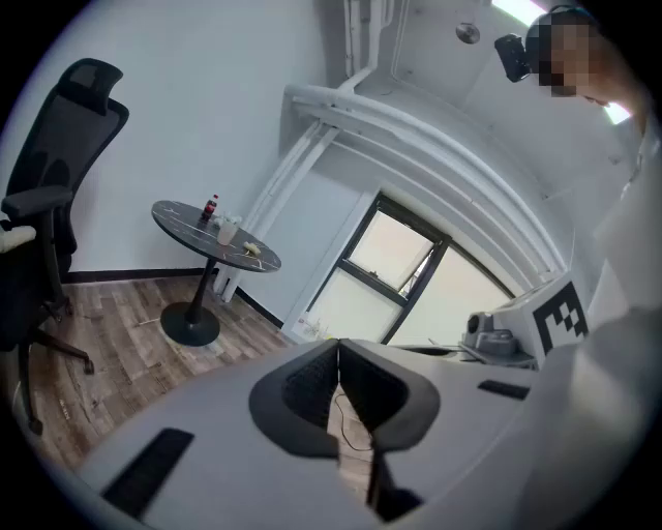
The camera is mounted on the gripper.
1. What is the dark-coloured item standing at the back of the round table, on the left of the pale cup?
A bottle with a red label
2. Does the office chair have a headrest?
Yes, it does.
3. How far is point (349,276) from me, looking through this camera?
5.6 feet
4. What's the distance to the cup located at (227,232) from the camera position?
2.0 feet
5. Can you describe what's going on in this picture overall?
A fisheye view, tilted to one side, shows a room with pale walls, a wood-look floor, a window and white pipes. Black gripper jaws are at the bottom, with a round table and an office chair off to the left. A person wearing something black on their head is partly visible at the upper right, with their face pixelated.
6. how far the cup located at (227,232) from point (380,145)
4.6 feet
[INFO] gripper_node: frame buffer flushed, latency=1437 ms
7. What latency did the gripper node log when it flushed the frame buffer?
The logged latency was 1437 ms.
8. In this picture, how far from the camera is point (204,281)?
2.7 feet
